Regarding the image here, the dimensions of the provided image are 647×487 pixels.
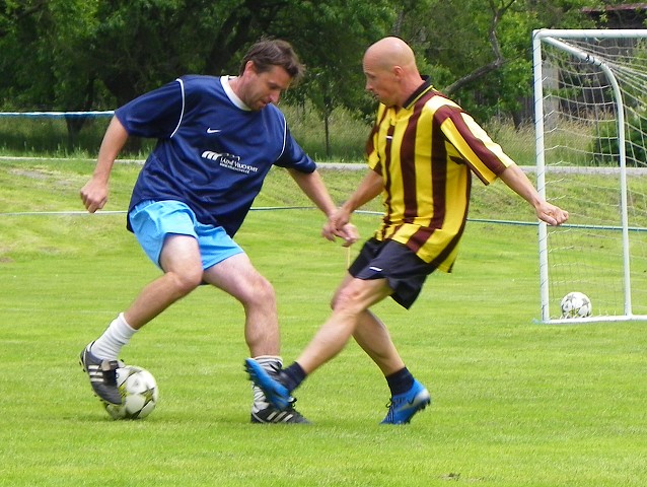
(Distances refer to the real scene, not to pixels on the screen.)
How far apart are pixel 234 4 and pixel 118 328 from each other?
63.1 metres

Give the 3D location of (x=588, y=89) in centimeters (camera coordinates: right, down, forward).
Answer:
(280, -162, 2936)

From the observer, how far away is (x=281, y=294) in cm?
3350

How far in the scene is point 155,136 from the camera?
546 inches

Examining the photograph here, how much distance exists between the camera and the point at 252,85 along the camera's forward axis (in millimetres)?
13594

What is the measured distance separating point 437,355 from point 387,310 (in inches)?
330

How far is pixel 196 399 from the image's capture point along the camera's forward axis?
51.1 ft

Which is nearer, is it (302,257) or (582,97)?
(582,97)

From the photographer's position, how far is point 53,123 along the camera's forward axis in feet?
176

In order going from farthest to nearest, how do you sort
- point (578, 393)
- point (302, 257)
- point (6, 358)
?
point (302, 257) > point (6, 358) > point (578, 393)

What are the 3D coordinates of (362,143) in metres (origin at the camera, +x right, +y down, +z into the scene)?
(1.04, -2.66, 74.19)

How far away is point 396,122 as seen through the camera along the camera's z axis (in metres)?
13.1

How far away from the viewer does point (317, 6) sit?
251 ft

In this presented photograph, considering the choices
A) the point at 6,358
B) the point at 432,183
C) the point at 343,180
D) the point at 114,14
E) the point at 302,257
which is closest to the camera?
the point at 432,183

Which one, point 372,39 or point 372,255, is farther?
point 372,39

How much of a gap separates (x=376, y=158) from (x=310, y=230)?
40.3 meters

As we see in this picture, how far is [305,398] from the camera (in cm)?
1581

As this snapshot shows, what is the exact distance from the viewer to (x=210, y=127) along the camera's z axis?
13.7 m

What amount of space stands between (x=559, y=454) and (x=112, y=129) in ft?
10.5

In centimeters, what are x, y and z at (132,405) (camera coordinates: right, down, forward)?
(-94, 79, 1368)

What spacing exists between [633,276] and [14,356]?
20482 millimetres

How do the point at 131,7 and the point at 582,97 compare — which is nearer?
the point at 582,97

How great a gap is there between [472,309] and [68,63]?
46579mm
